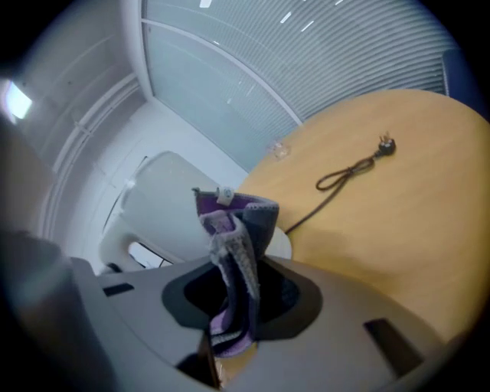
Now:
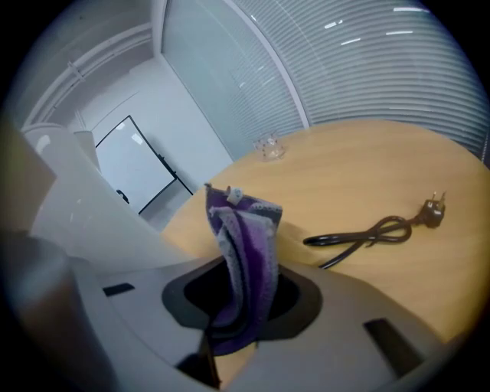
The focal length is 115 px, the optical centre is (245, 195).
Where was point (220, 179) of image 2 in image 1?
[246, 186]
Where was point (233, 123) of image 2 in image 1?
[238, 139]
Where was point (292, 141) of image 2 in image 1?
[293, 139]
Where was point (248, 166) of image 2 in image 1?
[266, 168]
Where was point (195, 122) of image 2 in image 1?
[204, 148]
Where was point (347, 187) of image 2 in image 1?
[334, 156]
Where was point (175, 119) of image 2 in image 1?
[187, 151]
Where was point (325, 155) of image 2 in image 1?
[318, 142]
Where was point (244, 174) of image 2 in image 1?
[266, 175]
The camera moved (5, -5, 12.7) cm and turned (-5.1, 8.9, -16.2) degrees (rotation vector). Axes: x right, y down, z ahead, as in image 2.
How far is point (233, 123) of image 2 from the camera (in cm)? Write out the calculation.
Same point in image 1: (238, 139)
Lens distortion: too large to triangulate
Estimated depth ≈ 98.5 cm
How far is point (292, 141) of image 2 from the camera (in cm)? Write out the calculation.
Same point in image 1: (293, 139)
Lens distortion: too large to triangulate
Estimated depth ≈ 45.9 cm
